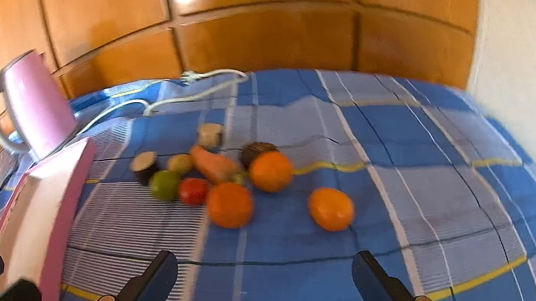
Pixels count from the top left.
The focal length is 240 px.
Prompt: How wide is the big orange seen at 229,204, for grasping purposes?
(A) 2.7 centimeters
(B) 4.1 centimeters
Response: (B) 4.1 centimeters

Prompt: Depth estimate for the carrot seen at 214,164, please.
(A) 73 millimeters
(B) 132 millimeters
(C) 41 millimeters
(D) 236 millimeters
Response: (D) 236 millimeters

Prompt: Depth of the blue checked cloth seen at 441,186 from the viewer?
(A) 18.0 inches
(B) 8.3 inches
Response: (B) 8.3 inches

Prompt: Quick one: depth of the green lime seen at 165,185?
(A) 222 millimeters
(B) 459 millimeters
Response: (A) 222 millimeters

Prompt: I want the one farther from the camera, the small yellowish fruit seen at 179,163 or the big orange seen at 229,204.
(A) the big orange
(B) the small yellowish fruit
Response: (B) the small yellowish fruit

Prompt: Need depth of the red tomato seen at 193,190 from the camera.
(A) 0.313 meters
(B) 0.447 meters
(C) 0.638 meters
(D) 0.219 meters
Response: (D) 0.219 meters

